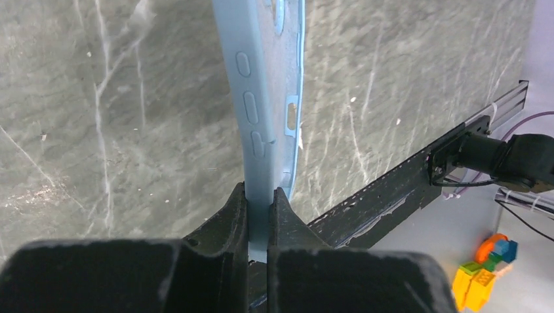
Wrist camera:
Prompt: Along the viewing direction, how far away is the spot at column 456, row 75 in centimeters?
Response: 45.6

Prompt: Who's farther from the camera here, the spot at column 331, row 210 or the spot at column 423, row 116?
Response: spot at column 423, row 116

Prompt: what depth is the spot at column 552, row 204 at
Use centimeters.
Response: 67.5

